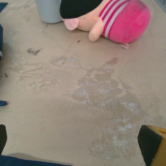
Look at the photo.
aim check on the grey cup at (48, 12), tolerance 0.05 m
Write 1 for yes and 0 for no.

0

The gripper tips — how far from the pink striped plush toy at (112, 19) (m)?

About 0.224 m from the pink striped plush toy at (112, 19).

